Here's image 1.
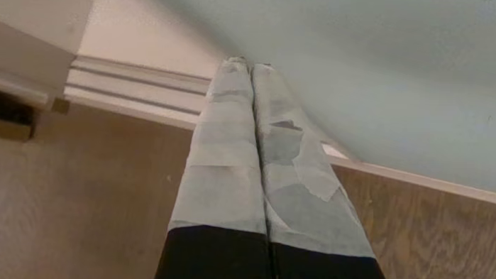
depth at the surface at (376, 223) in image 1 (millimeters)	881
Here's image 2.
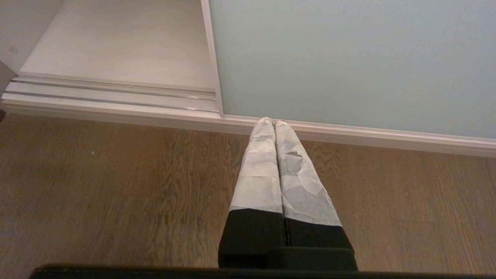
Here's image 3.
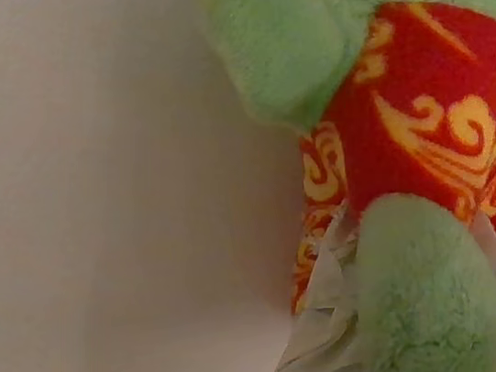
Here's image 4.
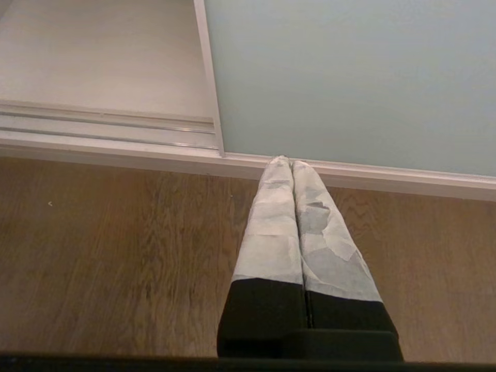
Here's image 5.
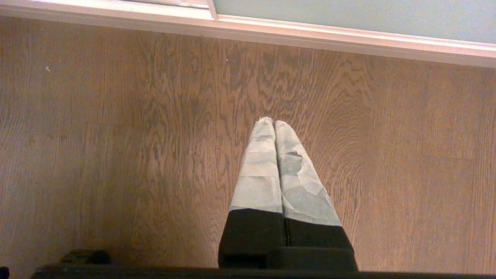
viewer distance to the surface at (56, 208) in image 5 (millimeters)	589
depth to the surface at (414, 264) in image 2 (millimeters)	678
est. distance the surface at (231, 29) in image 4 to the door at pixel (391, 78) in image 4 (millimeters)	248
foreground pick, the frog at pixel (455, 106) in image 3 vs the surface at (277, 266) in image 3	frog at pixel (455, 106) in image 3
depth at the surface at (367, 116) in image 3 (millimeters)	126
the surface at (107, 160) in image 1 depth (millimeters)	1071
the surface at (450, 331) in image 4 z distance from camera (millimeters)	675
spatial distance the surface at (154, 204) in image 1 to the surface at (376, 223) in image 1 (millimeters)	468
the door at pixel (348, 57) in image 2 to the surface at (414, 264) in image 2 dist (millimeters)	597
